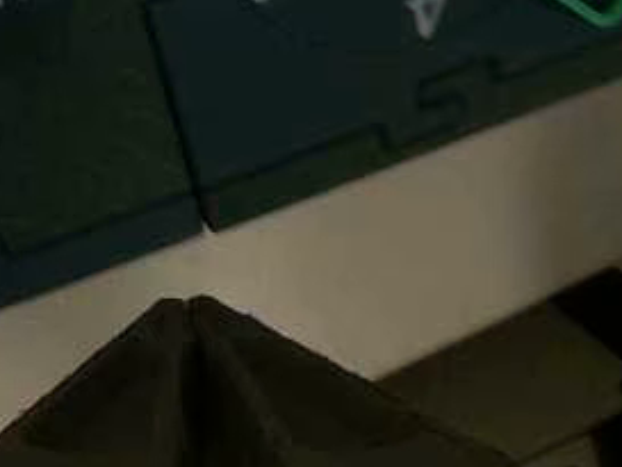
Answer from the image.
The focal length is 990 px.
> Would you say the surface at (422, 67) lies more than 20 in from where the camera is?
no
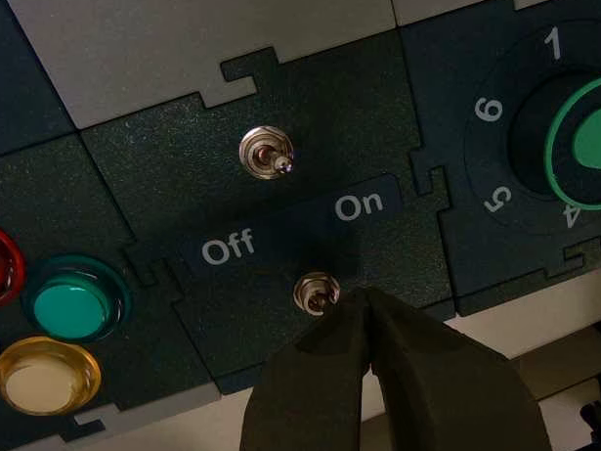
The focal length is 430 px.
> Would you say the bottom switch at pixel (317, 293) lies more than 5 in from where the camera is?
yes
